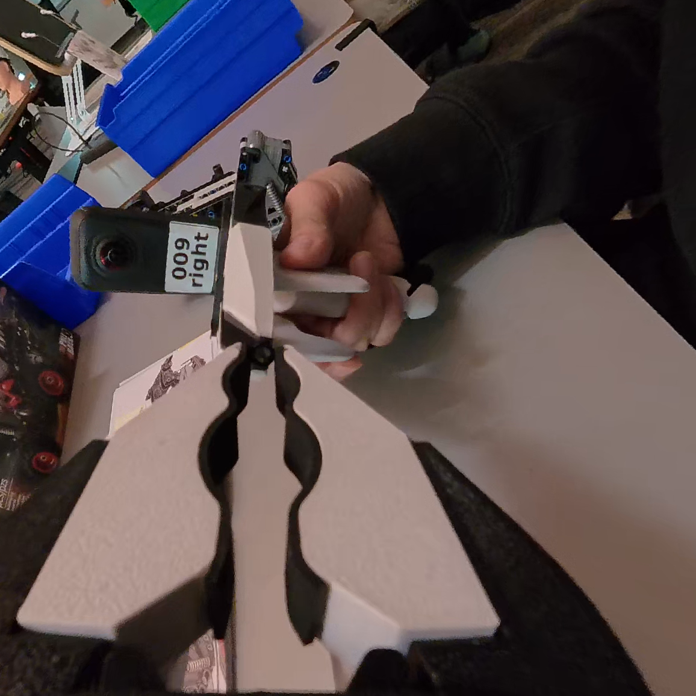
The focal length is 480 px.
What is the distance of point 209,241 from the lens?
0.287 metres

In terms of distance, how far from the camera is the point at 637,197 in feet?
1.036

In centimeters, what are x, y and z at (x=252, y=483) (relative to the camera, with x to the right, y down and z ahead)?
(-6.1, 8.7, 29.4)

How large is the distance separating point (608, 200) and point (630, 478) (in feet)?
0.538

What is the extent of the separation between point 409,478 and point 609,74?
286 millimetres

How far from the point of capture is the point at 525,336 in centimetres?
27.5

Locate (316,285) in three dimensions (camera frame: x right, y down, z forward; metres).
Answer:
(-0.014, -0.023, 0.194)

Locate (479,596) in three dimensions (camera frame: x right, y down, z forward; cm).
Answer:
(1.8, 3.5, 6.9)

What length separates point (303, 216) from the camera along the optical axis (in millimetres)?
225

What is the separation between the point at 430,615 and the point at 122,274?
0.254 m

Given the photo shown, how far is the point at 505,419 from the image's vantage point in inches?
9.86

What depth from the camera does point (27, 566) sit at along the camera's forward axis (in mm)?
61

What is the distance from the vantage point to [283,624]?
0.230 meters

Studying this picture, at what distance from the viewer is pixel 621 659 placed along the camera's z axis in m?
0.064

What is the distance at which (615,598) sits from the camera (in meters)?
0.189
